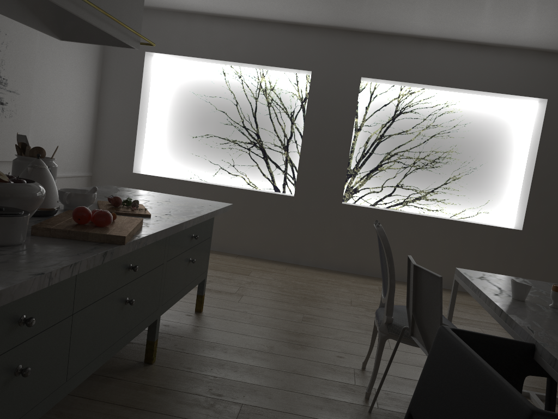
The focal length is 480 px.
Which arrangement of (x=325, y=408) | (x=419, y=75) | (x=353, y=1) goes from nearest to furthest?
(x=325, y=408)
(x=353, y=1)
(x=419, y=75)

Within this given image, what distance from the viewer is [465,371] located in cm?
140

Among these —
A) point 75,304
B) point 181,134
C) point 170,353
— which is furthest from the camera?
point 181,134

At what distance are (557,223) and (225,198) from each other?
327 centimetres

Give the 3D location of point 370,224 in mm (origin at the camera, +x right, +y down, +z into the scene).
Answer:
(920, 151, 4869)

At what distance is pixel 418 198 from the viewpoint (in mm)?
5186

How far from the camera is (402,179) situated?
17.0 feet

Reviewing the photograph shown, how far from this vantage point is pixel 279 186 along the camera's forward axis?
17.6 feet

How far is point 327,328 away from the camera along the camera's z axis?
3193 mm

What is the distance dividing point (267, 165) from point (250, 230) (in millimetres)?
796

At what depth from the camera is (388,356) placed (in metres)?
2.85

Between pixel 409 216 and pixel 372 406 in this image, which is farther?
pixel 409 216

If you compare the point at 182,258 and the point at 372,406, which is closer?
the point at 372,406

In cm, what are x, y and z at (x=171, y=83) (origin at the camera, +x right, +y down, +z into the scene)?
(-120, -141, 541)

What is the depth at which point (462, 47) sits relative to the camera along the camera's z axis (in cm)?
460

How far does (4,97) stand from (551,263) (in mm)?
5015

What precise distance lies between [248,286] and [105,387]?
6.33 ft

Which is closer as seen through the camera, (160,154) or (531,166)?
(531,166)

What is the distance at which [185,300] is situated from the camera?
3.36 metres

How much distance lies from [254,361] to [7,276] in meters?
1.64

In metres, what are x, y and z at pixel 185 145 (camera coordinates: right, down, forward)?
(-1.05, -0.72, 5.45)

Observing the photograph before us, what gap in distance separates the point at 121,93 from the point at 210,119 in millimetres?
971

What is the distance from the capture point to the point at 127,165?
5.14 meters
